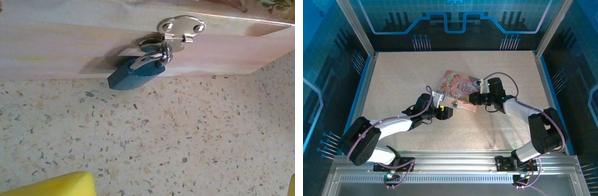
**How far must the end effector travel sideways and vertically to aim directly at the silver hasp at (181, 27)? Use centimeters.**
left by 0.5 cm, up by 3.9 cm

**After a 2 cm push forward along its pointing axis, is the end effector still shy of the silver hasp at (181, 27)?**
yes

